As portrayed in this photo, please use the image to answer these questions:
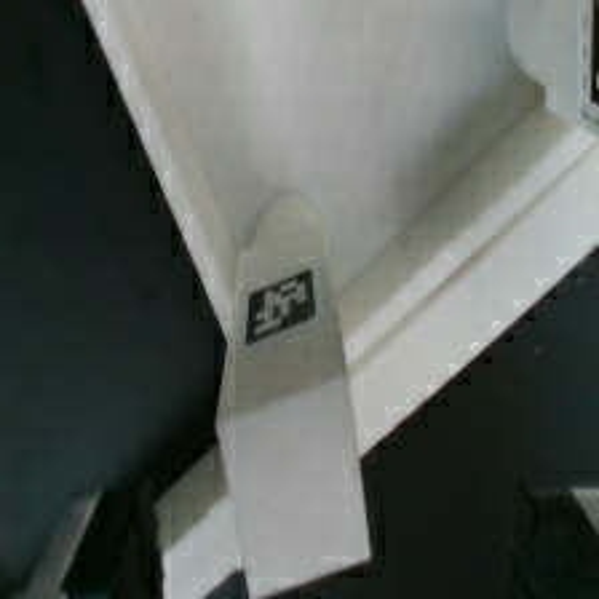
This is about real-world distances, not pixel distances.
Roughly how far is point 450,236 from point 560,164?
0.040 metres

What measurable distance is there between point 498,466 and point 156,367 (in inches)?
6.67

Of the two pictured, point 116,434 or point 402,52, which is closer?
point 402,52

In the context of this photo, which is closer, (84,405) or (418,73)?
(418,73)

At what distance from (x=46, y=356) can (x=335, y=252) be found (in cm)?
13.2

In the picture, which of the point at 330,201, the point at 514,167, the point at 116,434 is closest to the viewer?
the point at 514,167

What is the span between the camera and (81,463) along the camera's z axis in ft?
0.670

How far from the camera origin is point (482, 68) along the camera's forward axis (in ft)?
0.552

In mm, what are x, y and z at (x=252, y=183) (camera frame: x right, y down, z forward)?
(-21, -26, 175)

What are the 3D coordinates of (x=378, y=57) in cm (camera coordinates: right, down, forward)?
(2.9, -5.2, 16.6)

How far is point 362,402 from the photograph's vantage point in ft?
0.559

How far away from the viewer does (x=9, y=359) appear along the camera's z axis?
191 millimetres

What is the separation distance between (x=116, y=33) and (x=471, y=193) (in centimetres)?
13.1

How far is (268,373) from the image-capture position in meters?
0.103

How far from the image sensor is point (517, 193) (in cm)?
15.3

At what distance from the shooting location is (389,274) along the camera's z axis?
0.170 meters

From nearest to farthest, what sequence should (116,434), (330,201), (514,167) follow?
(514,167)
(330,201)
(116,434)

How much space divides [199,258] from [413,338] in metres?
0.083

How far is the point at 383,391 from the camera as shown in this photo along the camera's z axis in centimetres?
17.0

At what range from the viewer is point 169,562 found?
0.185 m

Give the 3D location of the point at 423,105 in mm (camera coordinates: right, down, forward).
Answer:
(48, -43, 171)

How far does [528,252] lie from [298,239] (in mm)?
86
